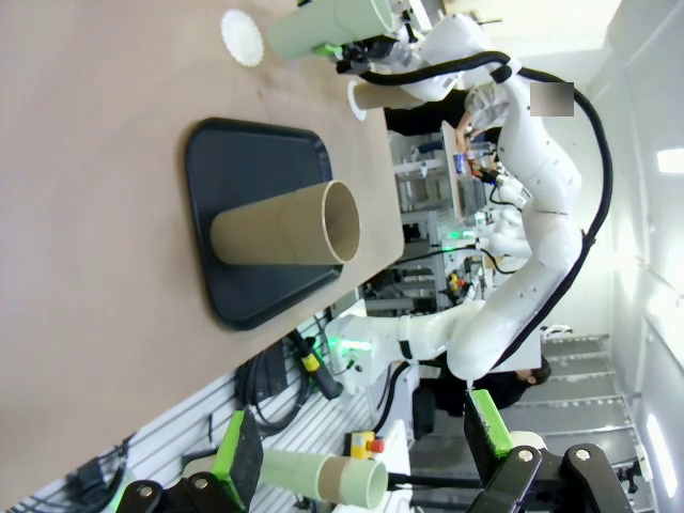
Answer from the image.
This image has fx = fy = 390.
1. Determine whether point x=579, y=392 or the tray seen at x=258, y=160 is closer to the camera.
tray seen at x=258, y=160
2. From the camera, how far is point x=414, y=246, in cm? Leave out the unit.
248.1
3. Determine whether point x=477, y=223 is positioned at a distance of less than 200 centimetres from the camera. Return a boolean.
False
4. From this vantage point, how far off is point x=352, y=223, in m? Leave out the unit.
0.428
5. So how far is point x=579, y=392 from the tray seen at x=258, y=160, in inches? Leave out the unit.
178.5
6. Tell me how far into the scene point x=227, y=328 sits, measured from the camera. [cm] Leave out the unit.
45.2
